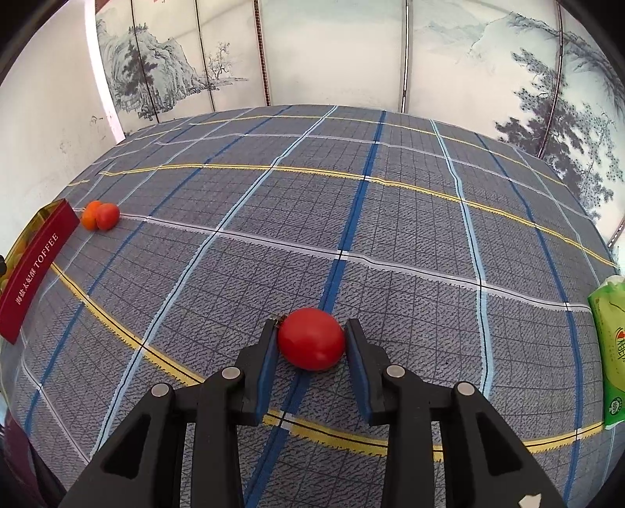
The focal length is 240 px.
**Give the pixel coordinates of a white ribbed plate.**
No white ribbed plate visible

